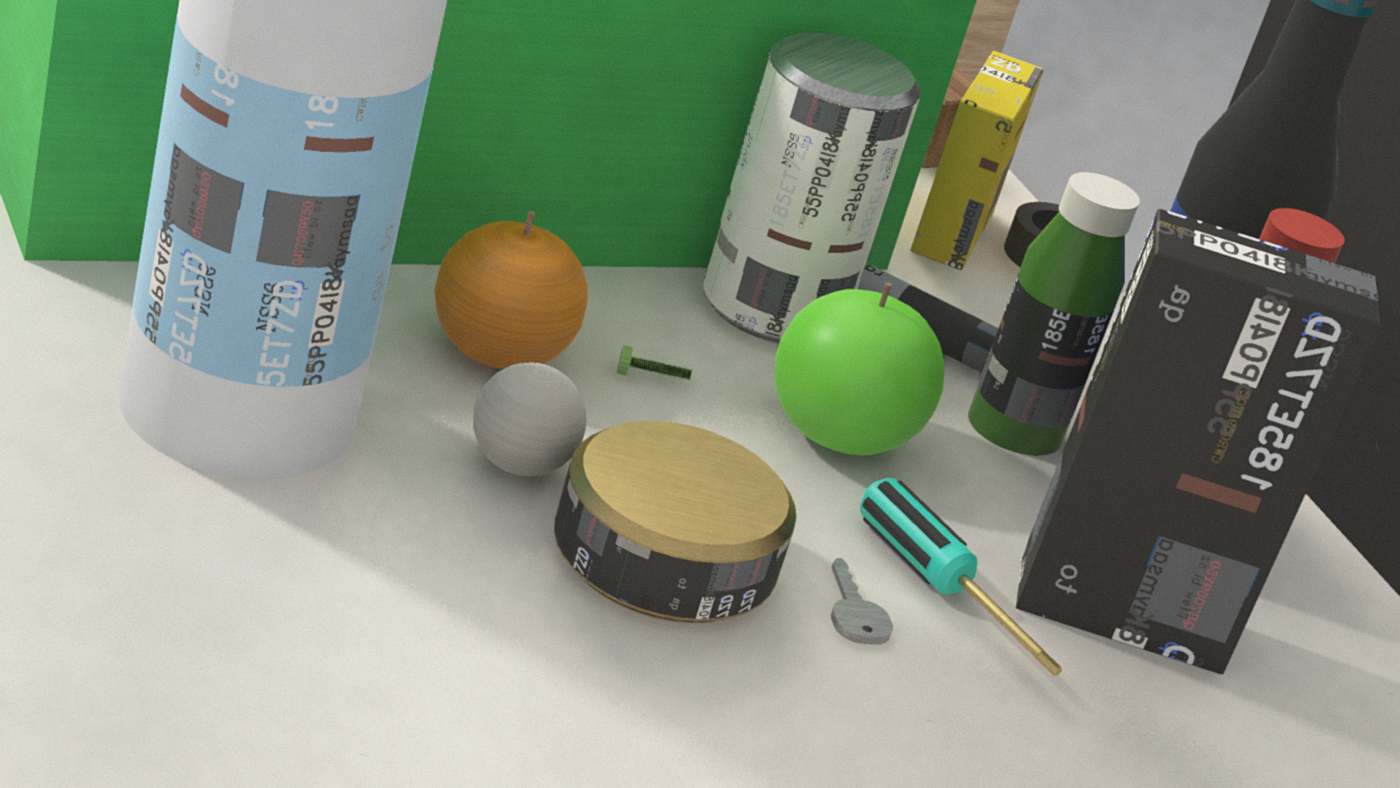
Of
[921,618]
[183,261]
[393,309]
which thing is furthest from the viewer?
[393,309]

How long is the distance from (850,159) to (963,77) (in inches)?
10.87

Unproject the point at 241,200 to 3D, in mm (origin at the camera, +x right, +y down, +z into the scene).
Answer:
(-154, -65, 831)

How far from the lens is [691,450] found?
91.3 centimetres

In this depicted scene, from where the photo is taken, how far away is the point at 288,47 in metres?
0.801

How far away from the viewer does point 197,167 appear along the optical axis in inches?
32.78

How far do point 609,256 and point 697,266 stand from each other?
4.5cm

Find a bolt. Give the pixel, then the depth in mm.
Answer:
(649, 365), 1015 mm

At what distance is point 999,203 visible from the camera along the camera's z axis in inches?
49.36

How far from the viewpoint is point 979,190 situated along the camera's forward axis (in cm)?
115.6

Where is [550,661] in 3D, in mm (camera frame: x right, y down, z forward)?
(-51, 91, 843)

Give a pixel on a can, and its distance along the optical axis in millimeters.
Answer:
(674, 521), 870 millimeters

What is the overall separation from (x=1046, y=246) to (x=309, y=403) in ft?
1.034

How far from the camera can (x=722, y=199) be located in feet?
3.596

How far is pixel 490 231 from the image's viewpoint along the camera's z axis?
3.205 ft

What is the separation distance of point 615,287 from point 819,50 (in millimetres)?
137

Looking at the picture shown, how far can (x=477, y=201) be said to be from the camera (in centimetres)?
104.5

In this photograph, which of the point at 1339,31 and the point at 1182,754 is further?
the point at 1339,31

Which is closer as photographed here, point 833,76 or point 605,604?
point 605,604
